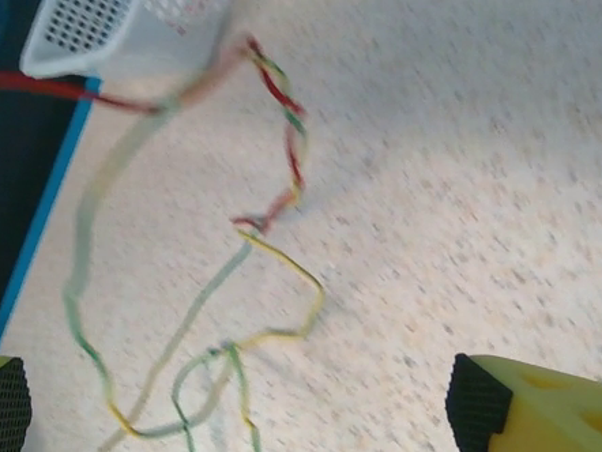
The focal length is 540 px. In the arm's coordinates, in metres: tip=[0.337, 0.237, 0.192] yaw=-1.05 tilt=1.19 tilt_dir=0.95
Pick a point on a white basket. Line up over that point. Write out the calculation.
White basket: at (135, 3)
Where the gripper would land: (584, 444)
Offset right in the picture ≈ -0.178 m
Offset up in the picture ≈ 0.310 m
Picture right, in the arm's axes = (cos(yaw), sin(yaw)) = (cos(-1.05), sin(-1.05)) = (0.498, -0.867)
Picture up, in the arm's axes = (-sin(yaw), cos(yaw)) = (0.867, 0.498)
Move = offset right * picture right + offset up * picture up = -0.178 * (0.498, -0.867) + 0.310 * (0.867, 0.498) = (0.180, 0.309) m
Goal = tip + move = (0.337, 0.237) + (0.180, 0.309) = (0.517, 0.546) m
Distance to move = sqrt(0.180^2 + 0.309^2) = 0.358 m
Lined up to begin with (within 0.02 m)? 0.358 >= 0.02, so no
